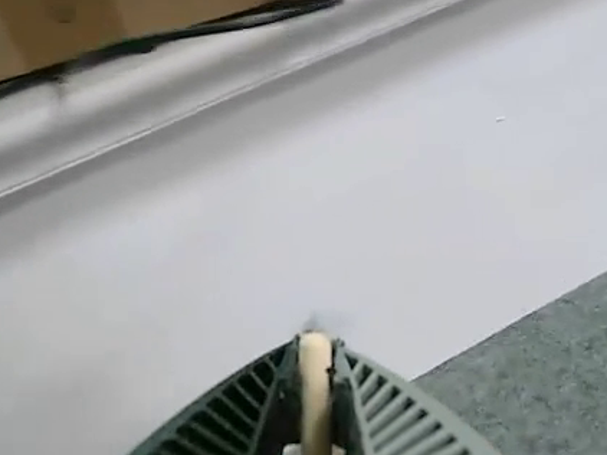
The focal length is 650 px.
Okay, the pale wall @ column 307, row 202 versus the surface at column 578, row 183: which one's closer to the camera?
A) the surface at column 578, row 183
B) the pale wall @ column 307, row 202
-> B)
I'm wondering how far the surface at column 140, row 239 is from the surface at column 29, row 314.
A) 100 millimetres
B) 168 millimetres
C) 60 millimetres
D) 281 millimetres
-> C)
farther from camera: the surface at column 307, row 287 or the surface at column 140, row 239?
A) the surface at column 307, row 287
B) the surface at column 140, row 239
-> A)
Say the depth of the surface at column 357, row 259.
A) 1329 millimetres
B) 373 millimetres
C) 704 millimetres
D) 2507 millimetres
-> B)
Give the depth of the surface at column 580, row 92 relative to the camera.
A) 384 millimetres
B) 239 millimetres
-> A)
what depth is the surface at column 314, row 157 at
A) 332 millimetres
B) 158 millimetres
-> A)
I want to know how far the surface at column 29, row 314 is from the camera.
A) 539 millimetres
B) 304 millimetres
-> B)
